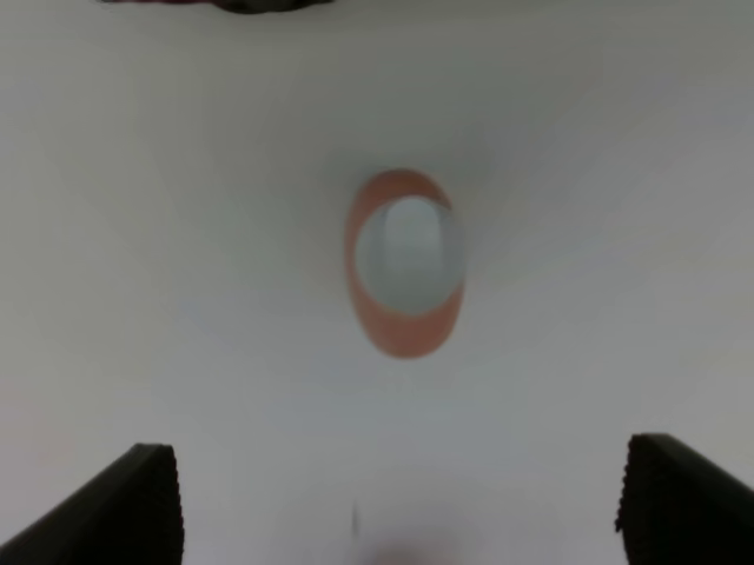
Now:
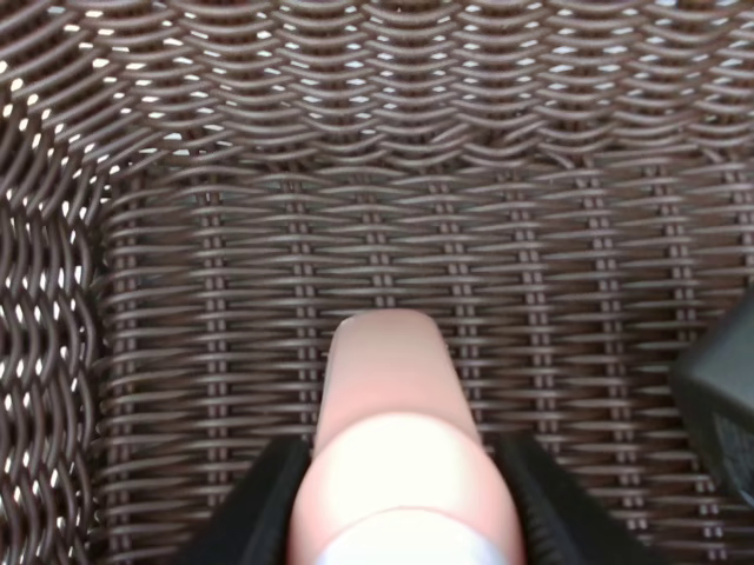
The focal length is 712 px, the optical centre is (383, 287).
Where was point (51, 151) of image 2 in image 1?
out of view
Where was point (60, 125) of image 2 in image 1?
out of view
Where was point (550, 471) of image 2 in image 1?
on the gripper
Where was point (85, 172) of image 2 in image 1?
out of view
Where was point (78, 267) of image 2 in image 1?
out of view
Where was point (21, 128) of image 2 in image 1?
out of view
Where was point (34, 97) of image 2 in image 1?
out of view
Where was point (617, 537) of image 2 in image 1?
on the gripper
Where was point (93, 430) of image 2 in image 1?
out of view
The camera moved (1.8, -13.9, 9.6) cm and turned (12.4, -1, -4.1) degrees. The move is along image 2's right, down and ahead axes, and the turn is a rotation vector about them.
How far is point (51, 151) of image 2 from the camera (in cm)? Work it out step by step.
Match in image 1: out of view, so can't triangulate
Depth ≈ 17.7 cm
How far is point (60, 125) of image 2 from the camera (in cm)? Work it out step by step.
Match in image 1: out of view, so can't triangulate
Depth ≈ 17.6 cm
